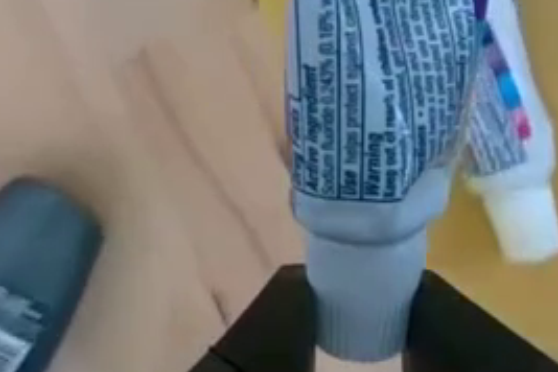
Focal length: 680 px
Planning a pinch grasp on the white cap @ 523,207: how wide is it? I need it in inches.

0.7 in

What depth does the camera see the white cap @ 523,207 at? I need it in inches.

6.8 in

